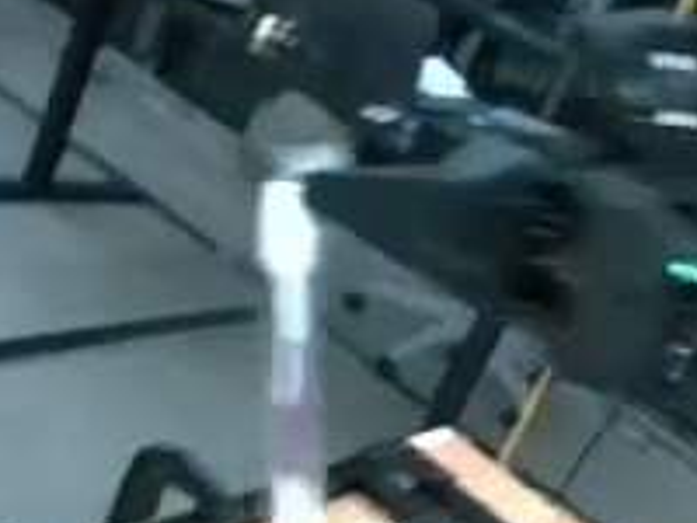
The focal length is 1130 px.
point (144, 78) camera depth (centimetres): 459
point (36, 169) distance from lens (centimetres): 334
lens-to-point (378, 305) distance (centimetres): 353
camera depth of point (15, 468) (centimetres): 221
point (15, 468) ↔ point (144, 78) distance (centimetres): 261
